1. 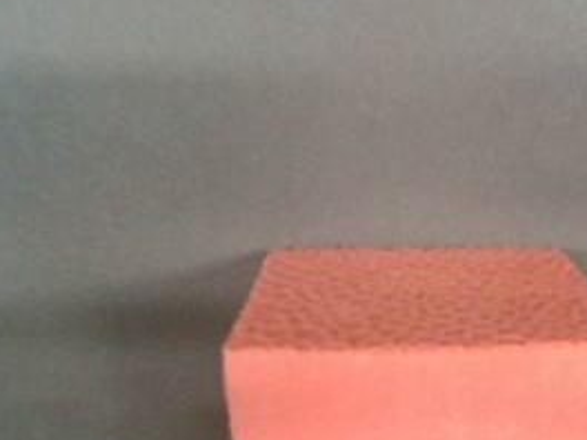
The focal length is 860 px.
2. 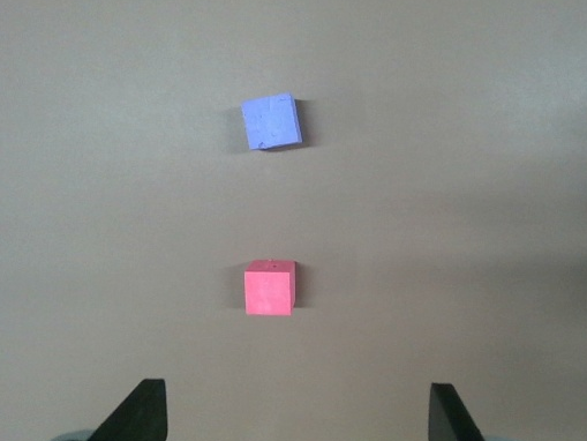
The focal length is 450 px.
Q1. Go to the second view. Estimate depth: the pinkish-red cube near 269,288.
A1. It's 58.4 cm away.

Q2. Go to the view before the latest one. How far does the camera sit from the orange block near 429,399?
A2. About 11.7 cm from the camera.

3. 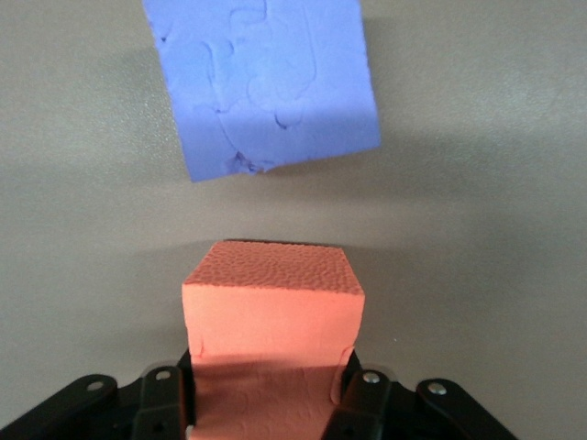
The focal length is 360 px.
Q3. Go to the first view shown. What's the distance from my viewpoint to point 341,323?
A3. Its depth is about 12.8 cm.

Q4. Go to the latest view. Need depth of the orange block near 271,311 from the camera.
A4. 11.9 cm, roughly.

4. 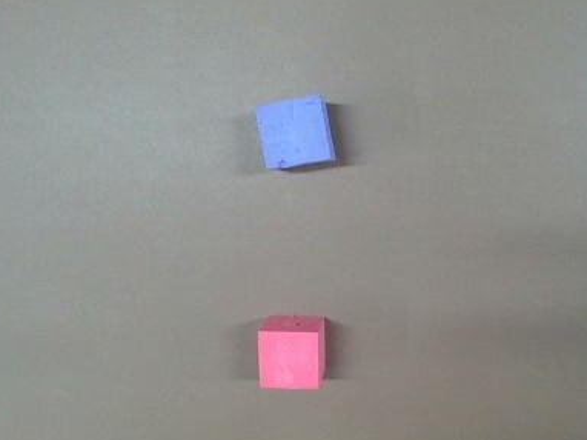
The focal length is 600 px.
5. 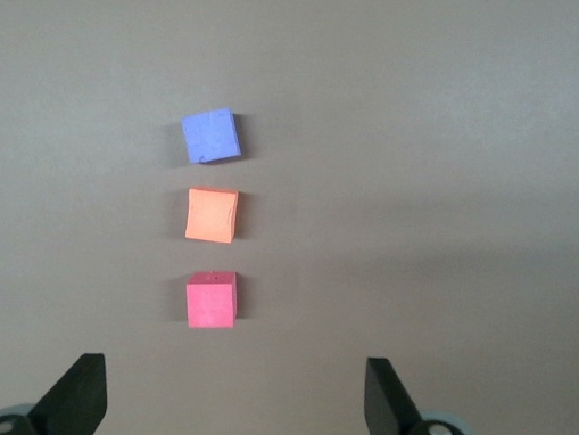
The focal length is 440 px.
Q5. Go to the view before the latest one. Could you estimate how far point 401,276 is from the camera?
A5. Its depth is about 61.1 cm.

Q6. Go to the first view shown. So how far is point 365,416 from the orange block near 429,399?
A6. Straight line: 0.9 cm.

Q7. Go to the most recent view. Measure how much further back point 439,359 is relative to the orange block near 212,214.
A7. Around 9.6 cm deeper.

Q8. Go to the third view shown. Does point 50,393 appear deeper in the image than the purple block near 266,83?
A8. yep

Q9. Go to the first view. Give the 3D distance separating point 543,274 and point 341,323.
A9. Just about 4.3 cm.

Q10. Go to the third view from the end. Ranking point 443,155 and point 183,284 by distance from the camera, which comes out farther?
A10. The more distant is point 443,155.

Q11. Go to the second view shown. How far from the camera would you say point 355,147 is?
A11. Its depth is about 59.9 cm.

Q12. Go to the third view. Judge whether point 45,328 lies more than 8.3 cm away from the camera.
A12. yep

